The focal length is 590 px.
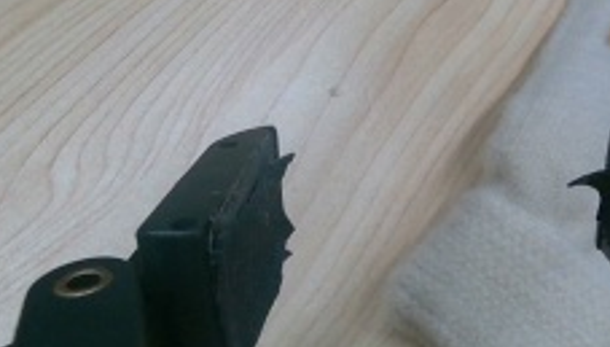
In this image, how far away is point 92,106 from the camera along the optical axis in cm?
20.7

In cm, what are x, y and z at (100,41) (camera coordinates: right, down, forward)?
(-7.0, -4.6, 22.0)

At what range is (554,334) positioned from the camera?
155mm

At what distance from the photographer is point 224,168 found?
0.310 feet

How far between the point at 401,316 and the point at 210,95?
10.1 cm

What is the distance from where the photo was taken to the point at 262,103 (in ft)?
0.69

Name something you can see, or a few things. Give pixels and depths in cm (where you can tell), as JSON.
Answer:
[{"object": "cream glove", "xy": [587, 248]}, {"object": "wooden worktop", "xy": [106, 30], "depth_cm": 22.2}]

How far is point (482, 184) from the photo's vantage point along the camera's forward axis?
179 mm

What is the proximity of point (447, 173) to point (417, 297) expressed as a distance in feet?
0.17

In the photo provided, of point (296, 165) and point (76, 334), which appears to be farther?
point (296, 165)

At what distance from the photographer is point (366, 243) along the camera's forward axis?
0.607 feet

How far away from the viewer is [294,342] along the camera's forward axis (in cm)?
17.1

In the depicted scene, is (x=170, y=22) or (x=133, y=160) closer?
(x=133, y=160)

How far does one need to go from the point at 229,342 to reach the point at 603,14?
0.661ft

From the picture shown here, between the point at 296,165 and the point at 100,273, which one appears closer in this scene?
the point at 100,273

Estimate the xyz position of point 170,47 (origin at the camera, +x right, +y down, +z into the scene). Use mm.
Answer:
(-47, -45, 220)

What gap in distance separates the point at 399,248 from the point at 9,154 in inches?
4.91

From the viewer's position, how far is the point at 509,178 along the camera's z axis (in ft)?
0.56
